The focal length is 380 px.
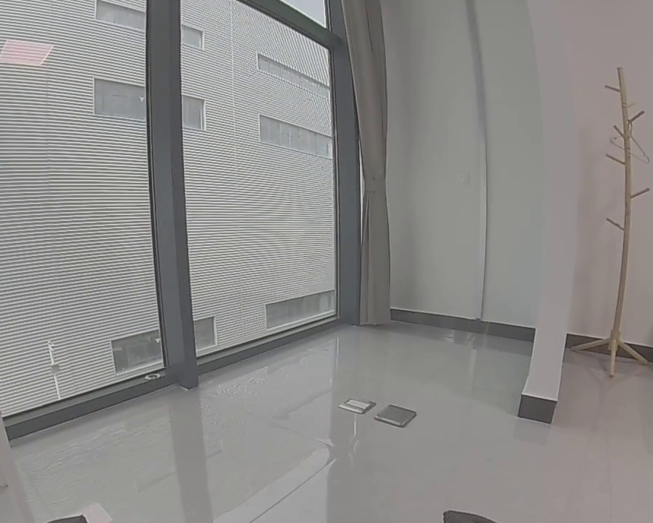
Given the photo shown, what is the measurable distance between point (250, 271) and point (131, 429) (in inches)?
43.08

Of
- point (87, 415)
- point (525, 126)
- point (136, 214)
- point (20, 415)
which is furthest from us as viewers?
point (525, 126)

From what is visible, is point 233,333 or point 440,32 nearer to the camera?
point 233,333

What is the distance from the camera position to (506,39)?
2.348 metres

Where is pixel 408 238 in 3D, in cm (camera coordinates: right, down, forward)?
(60.5, -17.2, 282.7)

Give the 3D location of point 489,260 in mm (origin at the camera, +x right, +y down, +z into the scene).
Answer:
(1111, -33, 2541)

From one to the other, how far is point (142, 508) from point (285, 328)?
1594 mm

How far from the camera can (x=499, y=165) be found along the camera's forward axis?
246.4cm

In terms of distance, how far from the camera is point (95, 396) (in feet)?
4.150

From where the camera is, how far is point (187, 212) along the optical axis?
1703 mm

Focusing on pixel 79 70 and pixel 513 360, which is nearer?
pixel 79 70

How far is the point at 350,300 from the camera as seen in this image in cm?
278.9

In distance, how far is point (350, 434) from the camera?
1216mm

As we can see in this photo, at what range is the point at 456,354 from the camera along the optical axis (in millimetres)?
2141

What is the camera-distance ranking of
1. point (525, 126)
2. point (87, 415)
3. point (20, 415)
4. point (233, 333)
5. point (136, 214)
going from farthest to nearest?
point (525, 126) > point (233, 333) > point (136, 214) > point (87, 415) > point (20, 415)

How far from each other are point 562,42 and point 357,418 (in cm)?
156.3

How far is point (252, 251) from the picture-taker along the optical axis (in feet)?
6.808

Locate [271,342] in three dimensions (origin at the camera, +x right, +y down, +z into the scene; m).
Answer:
(-0.314, 0.465, 2.133)

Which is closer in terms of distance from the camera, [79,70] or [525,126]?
[79,70]

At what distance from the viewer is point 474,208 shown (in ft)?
8.442

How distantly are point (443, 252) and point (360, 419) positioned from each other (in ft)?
5.488

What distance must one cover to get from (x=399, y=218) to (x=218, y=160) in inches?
58.00

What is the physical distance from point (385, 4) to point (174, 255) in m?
2.578
